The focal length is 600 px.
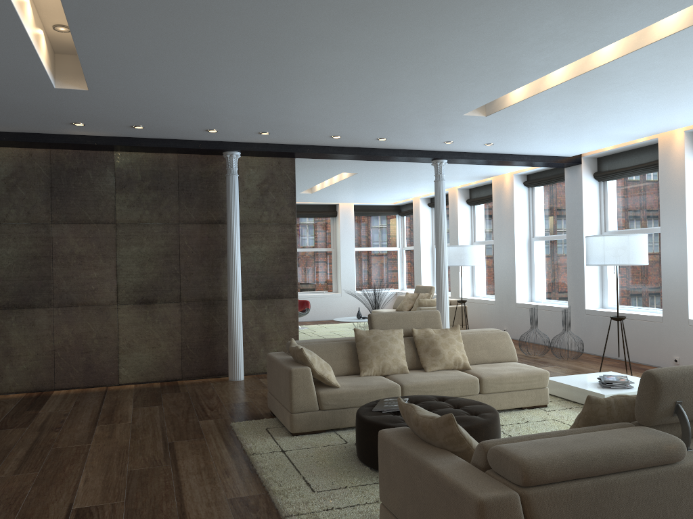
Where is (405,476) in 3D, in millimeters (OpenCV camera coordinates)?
(271, 1006, 2774)

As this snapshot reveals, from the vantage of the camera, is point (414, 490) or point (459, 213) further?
point (459, 213)

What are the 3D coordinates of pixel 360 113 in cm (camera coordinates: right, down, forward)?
(14, -151, 620)

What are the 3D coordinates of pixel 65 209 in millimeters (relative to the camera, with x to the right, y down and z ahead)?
(-3385, -600, 7242)

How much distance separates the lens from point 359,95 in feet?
18.1

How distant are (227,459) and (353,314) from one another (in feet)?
36.5

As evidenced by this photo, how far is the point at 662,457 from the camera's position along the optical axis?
2443mm

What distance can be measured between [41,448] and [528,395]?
4301 millimetres

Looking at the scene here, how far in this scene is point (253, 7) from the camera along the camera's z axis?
3585 millimetres

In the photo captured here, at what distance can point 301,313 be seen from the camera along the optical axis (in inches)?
519

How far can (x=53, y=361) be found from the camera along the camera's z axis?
7.18 meters

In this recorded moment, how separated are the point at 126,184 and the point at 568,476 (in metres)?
6.54

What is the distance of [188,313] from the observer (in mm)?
7681

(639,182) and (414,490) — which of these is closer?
(414,490)

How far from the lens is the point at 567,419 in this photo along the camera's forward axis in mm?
5304

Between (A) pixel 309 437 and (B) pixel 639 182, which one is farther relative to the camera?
(B) pixel 639 182

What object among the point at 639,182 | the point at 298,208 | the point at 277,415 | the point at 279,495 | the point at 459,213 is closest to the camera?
the point at 279,495

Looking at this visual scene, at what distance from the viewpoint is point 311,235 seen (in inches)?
615

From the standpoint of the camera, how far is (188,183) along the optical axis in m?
7.70

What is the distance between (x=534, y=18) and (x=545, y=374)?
132 inches

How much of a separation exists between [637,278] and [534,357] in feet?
6.04

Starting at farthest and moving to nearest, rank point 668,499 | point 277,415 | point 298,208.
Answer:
point 298,208
point 277,415
point 668,499

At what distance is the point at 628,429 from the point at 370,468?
201cm
